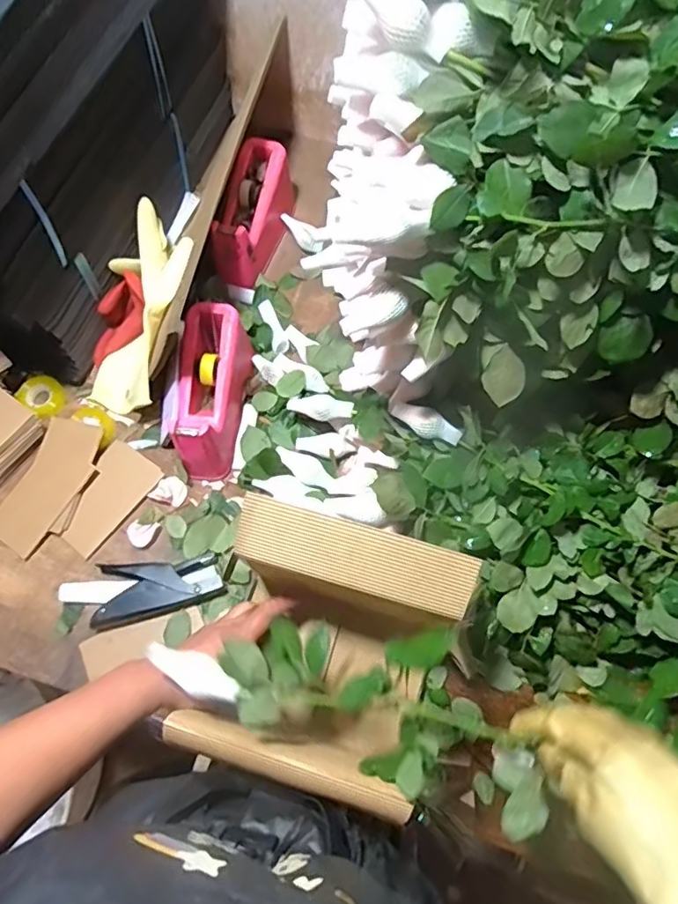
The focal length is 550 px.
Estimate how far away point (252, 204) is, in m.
0.774
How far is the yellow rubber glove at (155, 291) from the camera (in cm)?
74.0
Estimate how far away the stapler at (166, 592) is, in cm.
64.5
